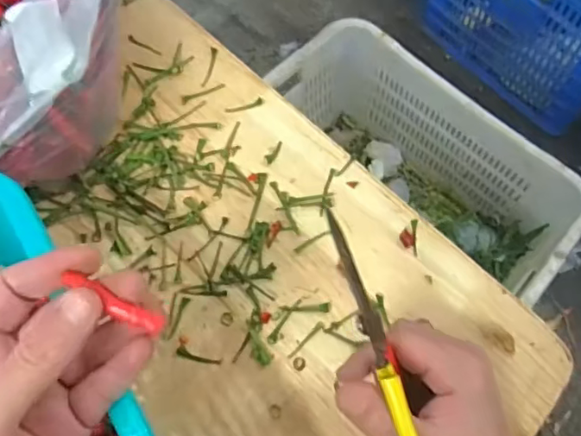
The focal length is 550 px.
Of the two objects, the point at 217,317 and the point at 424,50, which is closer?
the point at 217,317

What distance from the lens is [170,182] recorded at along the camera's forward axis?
0.460 meters

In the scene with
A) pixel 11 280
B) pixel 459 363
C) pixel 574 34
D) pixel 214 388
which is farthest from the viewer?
pixel 574 34

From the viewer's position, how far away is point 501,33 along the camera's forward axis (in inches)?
46.17

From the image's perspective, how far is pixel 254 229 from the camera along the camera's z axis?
0.442 meters

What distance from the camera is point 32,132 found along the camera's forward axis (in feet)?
1.284

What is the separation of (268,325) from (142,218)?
13.1cm

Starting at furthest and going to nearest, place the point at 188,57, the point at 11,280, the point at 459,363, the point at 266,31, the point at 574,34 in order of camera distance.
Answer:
1. the point at 266,31
2. the point at 574,34
3. the point at 188,57
4. the point at 459,363
5. the point at 11,280

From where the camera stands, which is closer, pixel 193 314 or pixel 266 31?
pixel 193 314

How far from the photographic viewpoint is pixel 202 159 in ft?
1.530

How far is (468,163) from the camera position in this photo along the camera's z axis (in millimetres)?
1108

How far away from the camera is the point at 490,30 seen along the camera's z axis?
3.933 feet

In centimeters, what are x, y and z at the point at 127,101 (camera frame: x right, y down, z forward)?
(-13.9, -10.2, 49.0)

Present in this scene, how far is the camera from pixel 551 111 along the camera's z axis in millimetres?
1238

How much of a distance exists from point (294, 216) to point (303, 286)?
56mm

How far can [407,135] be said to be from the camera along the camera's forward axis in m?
1.204

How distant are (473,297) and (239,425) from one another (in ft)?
0.615

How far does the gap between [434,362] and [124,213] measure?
0.865 feet

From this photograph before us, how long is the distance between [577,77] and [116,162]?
1.010 m

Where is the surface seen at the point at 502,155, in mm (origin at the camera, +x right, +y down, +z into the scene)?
(408, -119, 1017)

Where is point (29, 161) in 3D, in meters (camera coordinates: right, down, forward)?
(-0.174, -0.041, 0.398)

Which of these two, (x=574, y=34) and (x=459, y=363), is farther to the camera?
(x=574, y=34)

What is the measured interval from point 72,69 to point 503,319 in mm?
353
